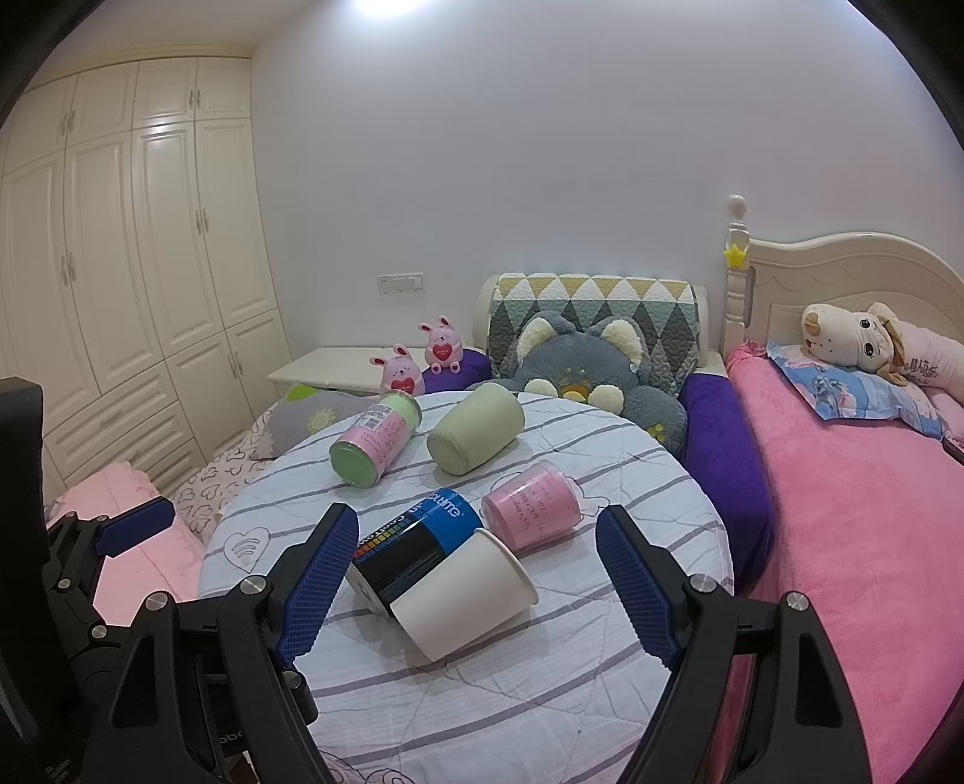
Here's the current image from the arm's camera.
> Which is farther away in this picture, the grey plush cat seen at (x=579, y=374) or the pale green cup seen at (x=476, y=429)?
The grey plush cat.
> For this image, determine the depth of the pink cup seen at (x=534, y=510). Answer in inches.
Around 11.2 in.
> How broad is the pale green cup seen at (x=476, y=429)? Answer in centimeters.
Around 7.1 cm.
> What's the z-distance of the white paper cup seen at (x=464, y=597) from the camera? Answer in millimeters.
Around 214 mm.
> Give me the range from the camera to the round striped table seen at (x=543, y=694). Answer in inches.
Around 7.3 in.
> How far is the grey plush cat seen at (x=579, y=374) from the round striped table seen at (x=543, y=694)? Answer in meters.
Around 0.813 m.
